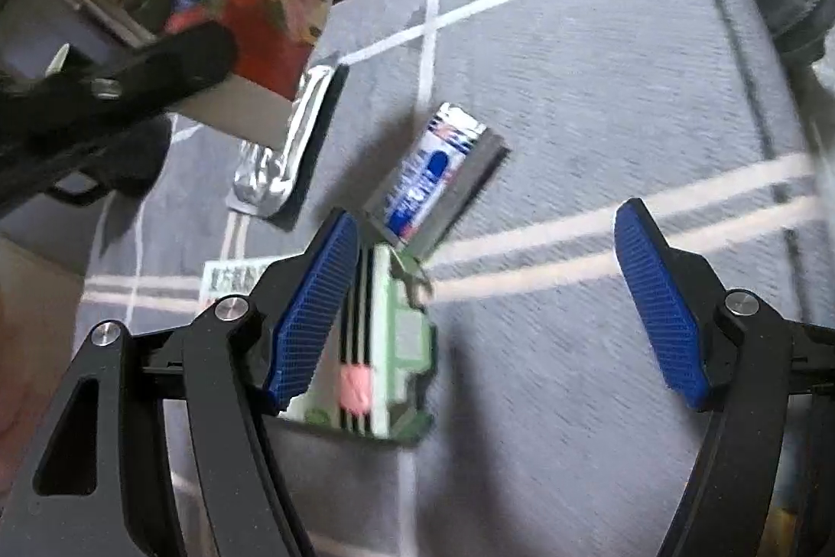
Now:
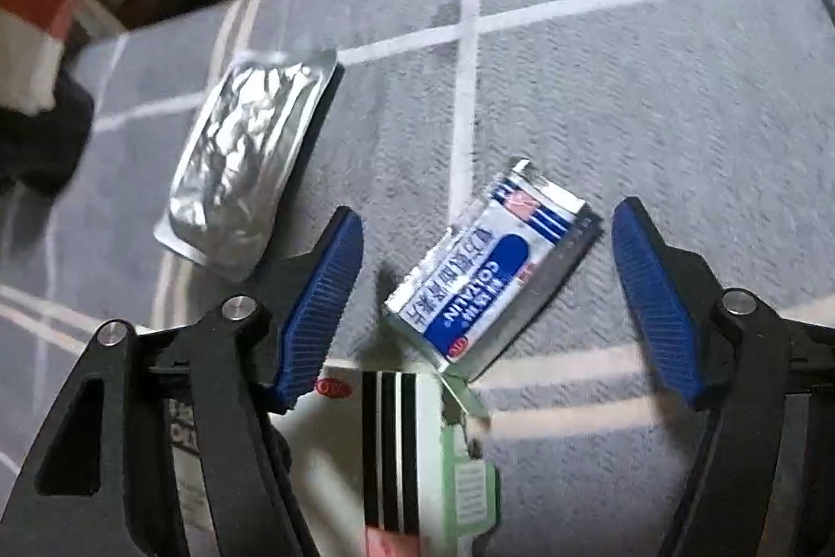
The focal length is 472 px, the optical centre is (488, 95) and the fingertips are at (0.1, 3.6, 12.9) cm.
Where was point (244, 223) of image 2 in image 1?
[279, 175]
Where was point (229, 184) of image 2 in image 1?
[271, 152]
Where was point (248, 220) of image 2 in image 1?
[281, 172]
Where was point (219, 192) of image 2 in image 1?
[264, 159]
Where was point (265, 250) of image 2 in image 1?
[292, 192]
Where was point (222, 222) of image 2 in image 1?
[266, 179]
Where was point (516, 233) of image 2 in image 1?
[441, 150]
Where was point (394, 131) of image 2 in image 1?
[381, 102]
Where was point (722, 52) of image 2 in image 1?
[604, 12]
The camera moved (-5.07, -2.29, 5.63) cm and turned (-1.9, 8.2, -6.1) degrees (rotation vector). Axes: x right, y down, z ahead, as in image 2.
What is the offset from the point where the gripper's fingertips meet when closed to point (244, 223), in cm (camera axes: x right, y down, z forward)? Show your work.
Match in image 1: (279, 175)
Lens distortion: too large to triangulate
Estimated depth: about 14.3 cm
Right of the camera: about -8.4 cm
Down from the camera: about 4.4 cm
From the fingertips = (right, down, depth) - fingertips = (-8.4, 4.4, 14.3) - (0.1, 3.6, 12.9) = (-8.5, 0.8, 1.4) cm
Between the fingers? no
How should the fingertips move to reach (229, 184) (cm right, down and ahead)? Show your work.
Match in image 1: (271, 152)
Lens distortion: too large to triangulate
Estimated depth: about 15.2 cm
Right of the camera: about -9.5 cm
Down from the camera: about 3.2 cm
From the fingertips = (right, down, depth) - fingertips = (-9.5, 3.2, 15.2) - (0.1, 3.6, 12.9) = (-9.6, -0.4, 2.3) cm
Between the fingers? no
